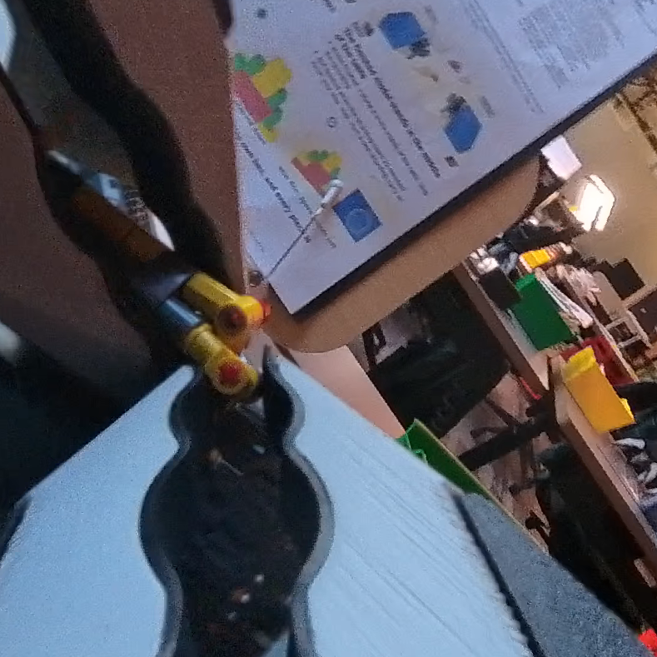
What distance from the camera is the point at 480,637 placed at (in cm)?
7.3

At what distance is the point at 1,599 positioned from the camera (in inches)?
2.78

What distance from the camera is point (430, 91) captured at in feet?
1.710

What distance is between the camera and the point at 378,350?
3004mm

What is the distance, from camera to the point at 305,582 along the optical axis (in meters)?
0.079
